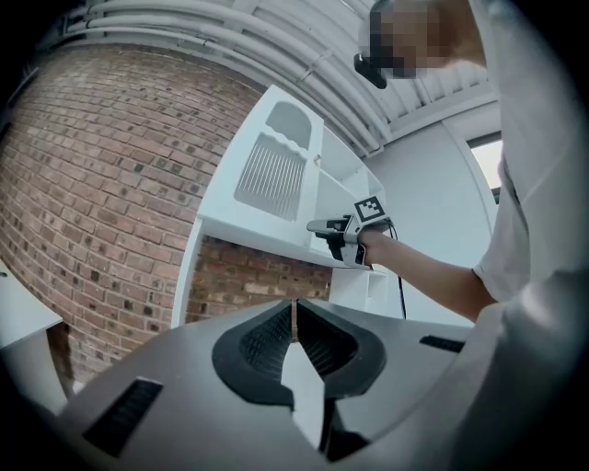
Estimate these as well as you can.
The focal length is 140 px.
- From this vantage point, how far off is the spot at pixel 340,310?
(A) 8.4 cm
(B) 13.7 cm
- (A) 8.4 cm
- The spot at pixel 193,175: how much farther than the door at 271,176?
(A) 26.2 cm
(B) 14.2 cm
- (B) 14.2 cm
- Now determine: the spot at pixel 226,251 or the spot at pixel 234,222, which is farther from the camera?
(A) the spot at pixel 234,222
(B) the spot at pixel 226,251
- (B) the spot at pixel 226,251
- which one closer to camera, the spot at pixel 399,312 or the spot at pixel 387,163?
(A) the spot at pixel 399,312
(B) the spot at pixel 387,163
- (A) the spot at pixel 399,312
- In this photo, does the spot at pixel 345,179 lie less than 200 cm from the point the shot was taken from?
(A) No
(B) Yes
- (B) Yes
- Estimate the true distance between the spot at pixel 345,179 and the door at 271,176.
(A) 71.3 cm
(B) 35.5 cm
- (A) 71.3 cm
